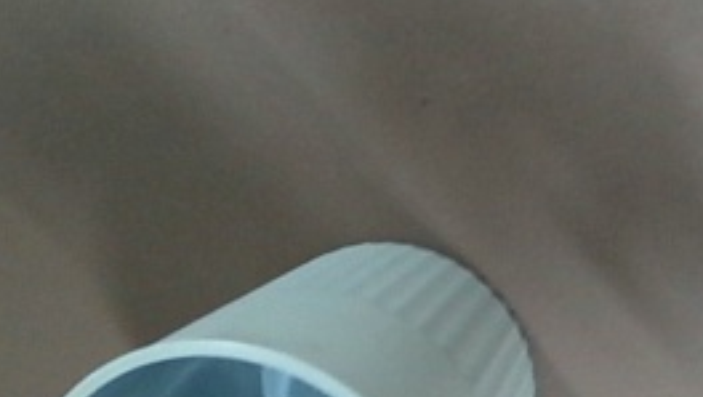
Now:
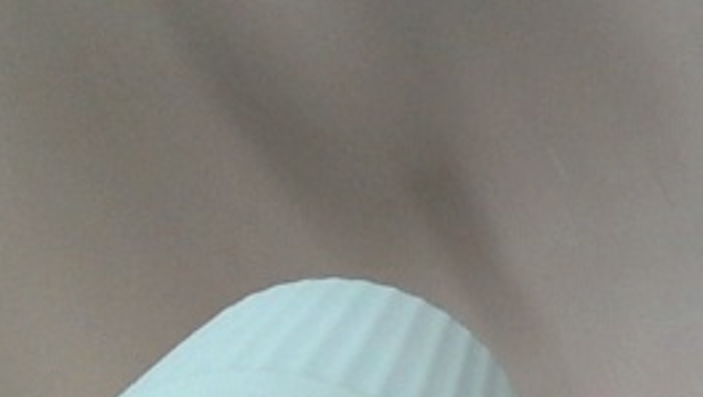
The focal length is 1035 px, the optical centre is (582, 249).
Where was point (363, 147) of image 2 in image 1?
out of view
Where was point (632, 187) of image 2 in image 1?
out of view
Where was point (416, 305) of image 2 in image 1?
moved
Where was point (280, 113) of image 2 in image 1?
out of view
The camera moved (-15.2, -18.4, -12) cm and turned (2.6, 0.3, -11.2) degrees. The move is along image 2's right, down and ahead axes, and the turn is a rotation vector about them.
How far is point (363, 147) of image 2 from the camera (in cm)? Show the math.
Same point in image 1: out of view, so can't triangulate
Depth by eye: about 37.1 cm
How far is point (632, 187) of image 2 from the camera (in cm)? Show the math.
Same point in image 1: out of view, so can't triangulate
Depth by eye: about 35.8 cm
